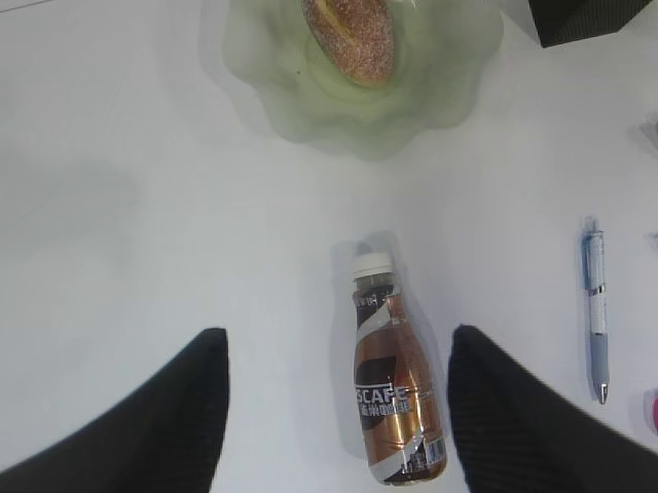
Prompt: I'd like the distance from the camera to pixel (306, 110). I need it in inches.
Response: 17.4

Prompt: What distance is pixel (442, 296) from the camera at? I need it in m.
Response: 0.424

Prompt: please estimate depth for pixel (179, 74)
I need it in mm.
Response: 451

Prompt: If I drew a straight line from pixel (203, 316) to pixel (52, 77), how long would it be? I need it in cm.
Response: 25.1

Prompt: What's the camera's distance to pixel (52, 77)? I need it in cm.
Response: 45.1

